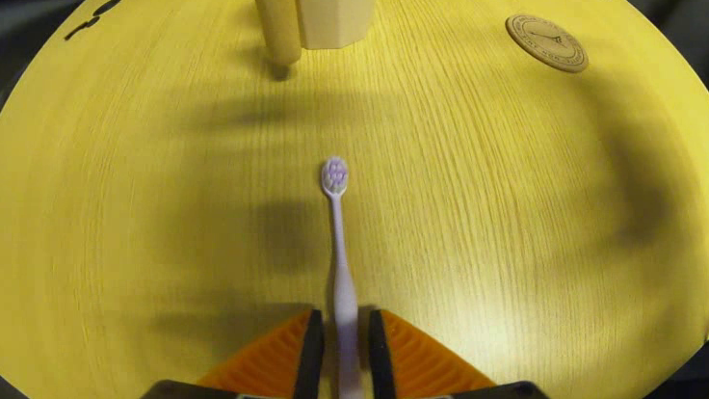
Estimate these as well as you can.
viewer distance to the toothbrush at pixel [341, 286]: 14.3 cm
est. distance the toothbrush at pixel [341, 286] to point [278, 296]: 3.3 cm
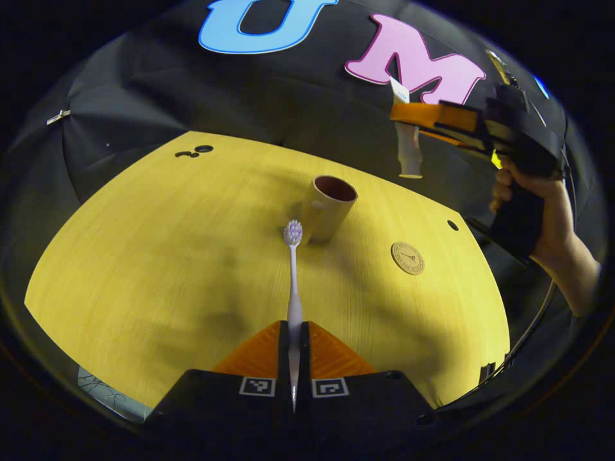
viewer distance to point [406, 313]: 29.1 cm
est. distance point [380, 352] to the cup at pixel [330, 208]: 25.1 cm
